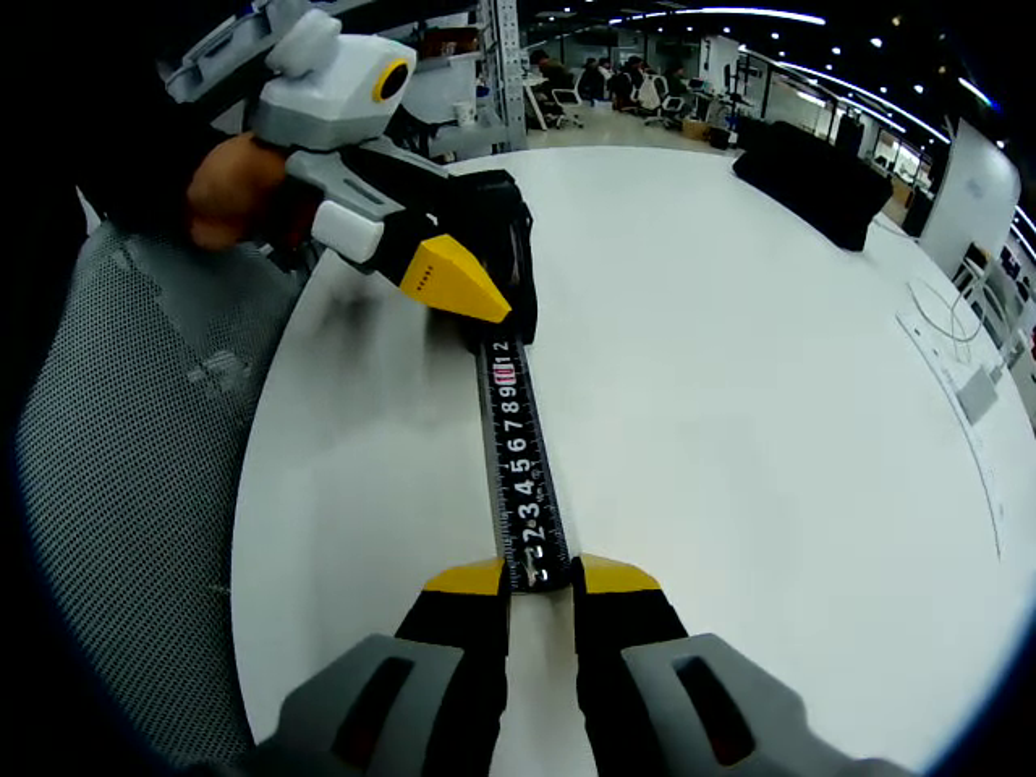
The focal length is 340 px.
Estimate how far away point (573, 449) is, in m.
0.153
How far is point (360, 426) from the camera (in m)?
0.168
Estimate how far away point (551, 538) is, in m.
0.118
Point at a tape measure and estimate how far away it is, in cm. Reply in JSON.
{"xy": [530, 533], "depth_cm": 11.9}
